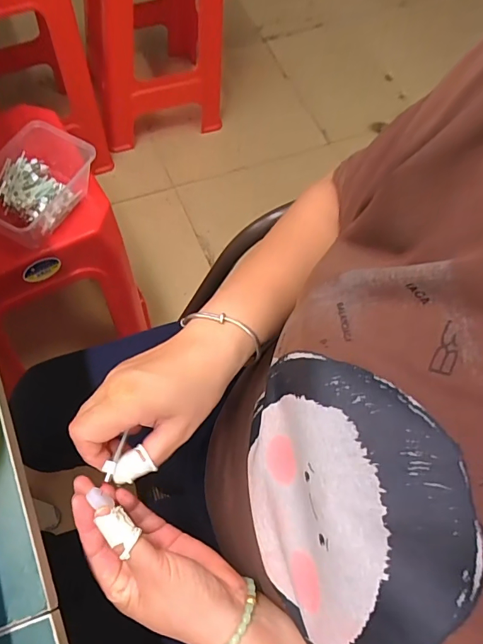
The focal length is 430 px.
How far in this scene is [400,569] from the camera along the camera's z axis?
0.195m

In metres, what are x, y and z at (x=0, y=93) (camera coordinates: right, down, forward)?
(-0.752, -0.679, 1.333)

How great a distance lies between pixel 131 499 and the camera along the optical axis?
29.1 cm

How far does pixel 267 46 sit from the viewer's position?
5.046 ft

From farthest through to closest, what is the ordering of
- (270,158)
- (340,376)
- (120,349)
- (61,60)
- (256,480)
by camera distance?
(270,158) > (61,60) > (120,349) > (256,480) > (340,376)

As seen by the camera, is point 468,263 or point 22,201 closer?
point 468,263

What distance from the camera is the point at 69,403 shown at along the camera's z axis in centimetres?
51.9

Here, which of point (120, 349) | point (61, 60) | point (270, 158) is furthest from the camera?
point (270, 158)

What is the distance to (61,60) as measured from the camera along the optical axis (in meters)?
1.106

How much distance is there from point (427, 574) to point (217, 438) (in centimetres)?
22.7

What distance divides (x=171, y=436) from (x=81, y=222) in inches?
17.78

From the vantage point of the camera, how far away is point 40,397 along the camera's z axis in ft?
1.666

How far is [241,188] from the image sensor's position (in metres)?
1.336

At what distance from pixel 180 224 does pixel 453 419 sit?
3.549 feet

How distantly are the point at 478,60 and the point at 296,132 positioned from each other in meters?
1.222

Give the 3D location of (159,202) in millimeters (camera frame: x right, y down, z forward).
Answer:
(-242, -306, 1224)

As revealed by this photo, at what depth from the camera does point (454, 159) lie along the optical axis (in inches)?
9.45

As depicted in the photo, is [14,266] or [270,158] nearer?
[14,266]

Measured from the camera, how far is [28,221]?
57.9 centimetres

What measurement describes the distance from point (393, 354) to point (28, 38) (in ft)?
4.786

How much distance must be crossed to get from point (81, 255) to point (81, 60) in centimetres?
71.8

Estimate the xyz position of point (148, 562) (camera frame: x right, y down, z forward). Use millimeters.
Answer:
(-62, 162, 253)
